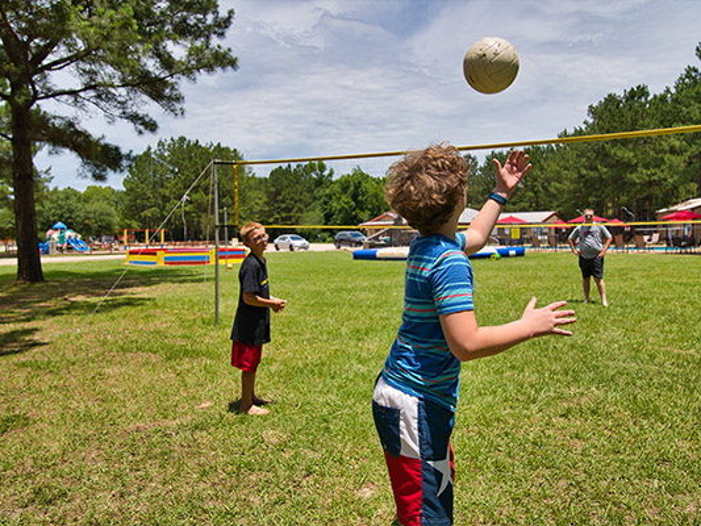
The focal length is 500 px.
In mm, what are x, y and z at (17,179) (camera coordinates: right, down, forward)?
(-9859, -2477, 15039)

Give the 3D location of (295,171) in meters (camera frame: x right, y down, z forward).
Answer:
(-8.31, -13.82, 75.61)

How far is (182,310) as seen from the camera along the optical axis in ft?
32.8

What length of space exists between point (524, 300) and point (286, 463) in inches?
319

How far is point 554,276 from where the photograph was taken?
15226 mm

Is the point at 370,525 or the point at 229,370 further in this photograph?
the point at 229,370

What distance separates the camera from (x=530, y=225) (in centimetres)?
2109

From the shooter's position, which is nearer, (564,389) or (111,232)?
(564,389)

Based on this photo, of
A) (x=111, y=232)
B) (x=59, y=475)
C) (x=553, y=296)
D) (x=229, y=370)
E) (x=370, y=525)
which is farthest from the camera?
(x=111, y=232)

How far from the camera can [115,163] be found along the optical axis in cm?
1628

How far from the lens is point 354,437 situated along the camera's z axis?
3.79 m

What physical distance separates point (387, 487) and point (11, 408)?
372cm

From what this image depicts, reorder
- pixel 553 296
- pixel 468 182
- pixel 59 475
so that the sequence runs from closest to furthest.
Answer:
1. pixel 468 182
2. pixel 59 475
3. pixel 553 296

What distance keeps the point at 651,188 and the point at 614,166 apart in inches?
134

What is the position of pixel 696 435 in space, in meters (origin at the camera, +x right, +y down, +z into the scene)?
(2.55, 1.28, 3.61)

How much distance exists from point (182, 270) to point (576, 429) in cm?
2018

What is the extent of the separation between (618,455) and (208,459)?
2863mm

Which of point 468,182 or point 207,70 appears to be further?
point 207,70

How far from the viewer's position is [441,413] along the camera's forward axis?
5.86ft

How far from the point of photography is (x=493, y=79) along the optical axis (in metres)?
4.52

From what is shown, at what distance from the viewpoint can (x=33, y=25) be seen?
11.0m

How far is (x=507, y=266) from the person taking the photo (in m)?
20.1

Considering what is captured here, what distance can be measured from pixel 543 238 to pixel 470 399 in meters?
46.9
